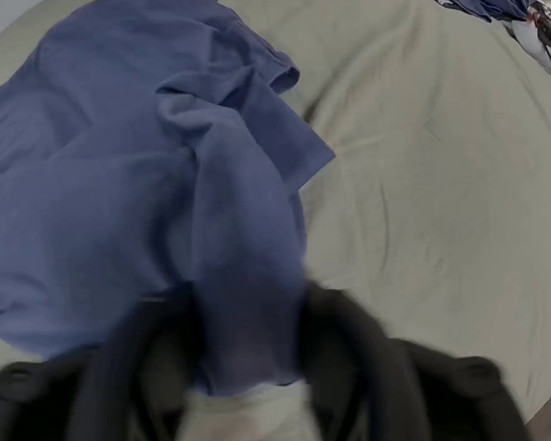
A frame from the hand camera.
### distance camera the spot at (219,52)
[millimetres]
152 millimetres.

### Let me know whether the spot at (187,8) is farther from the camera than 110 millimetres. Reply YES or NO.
YES.

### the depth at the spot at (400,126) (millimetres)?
149 millimetres.

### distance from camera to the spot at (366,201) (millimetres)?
134 millimetres.

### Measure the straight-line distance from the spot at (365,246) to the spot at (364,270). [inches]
0.5 inches.

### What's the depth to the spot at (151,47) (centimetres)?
14.4 centimetres.

